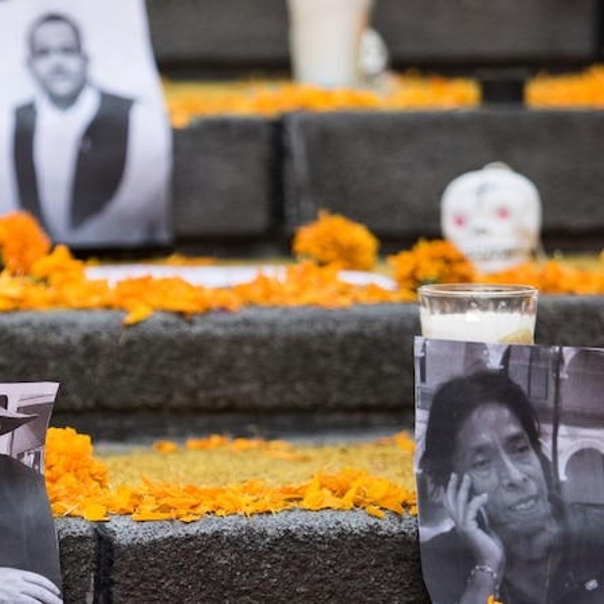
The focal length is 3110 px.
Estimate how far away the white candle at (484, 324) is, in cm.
371.9
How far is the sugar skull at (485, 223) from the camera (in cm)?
528.1
